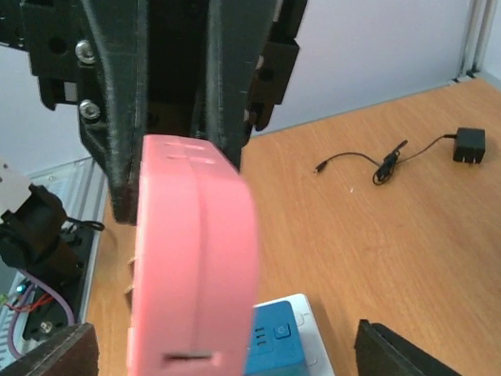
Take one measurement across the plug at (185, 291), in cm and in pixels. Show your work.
Actual size ≈ 1.6 cm
Opposite edges: (134, 287), (256, 297)
Size in pixels = √((256 - 134)² + (297 - 287)²) = 122 px
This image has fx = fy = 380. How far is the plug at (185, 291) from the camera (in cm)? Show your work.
Distance = focal length × actual size / size in pixels = 380 × 1.6 / 122 = 5.0 cm
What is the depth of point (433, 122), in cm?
60.7
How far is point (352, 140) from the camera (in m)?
0.623
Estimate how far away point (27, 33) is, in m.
0.129
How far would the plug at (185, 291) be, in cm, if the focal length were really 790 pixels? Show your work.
Distance = focal length × actual size / size in pixels = 790 × 1.6 / 122 = 10.4 cm
